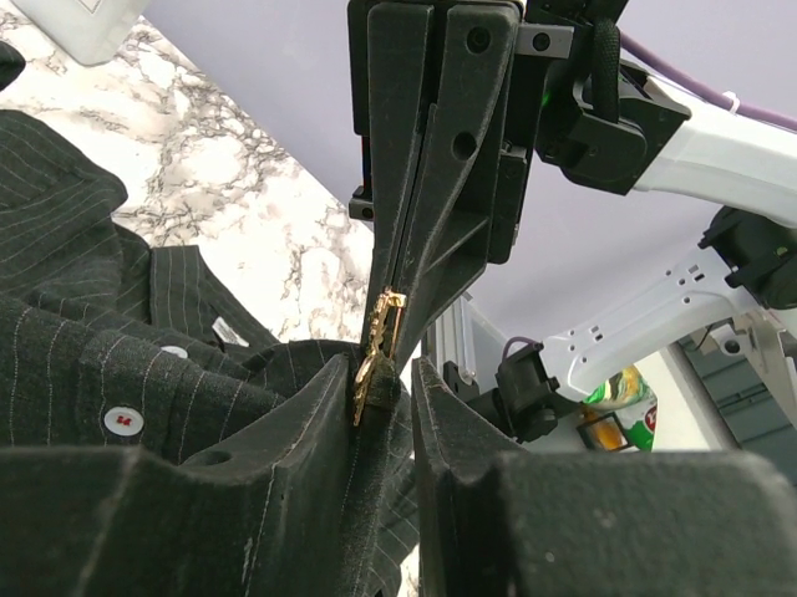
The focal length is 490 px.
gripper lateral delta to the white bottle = Left by 26 centimetres
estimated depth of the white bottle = 41 centimetres
